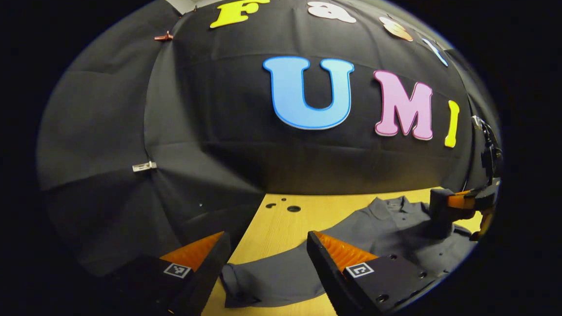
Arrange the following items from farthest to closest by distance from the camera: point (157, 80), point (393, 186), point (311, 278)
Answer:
point (393, 186) → point (157, 80) → point (311, 278)

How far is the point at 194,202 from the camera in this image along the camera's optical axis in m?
0.548

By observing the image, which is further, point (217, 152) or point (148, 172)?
point (217, 152)

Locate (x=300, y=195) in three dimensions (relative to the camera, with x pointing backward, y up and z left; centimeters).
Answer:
(-68.8, -19.2, -8.9)

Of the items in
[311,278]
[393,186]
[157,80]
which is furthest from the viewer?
[393,186]

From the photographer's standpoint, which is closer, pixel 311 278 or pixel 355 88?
pixel 311 278

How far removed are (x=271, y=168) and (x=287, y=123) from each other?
0.224 metres

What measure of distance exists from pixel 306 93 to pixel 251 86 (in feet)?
0.642

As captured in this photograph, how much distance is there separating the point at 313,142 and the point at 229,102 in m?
0.355

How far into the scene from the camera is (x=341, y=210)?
540 millimetres

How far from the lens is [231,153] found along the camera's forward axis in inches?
23.70

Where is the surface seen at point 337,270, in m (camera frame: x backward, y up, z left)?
(-0.067, -0.078, -0.037)

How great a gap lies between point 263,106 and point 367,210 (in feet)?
1.951

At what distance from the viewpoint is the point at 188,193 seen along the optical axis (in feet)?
1.756

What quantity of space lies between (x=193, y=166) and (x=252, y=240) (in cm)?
39.6

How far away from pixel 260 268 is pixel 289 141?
0.475 m

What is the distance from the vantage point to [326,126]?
21.07 inches

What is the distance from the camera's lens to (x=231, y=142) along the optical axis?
1.907ft

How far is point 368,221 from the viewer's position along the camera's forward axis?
445mm

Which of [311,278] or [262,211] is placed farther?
[262,211]

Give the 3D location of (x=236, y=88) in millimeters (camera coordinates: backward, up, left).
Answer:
(-499, 287, 157)

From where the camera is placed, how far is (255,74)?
0.480 metres

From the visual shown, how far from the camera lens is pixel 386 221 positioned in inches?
16.75
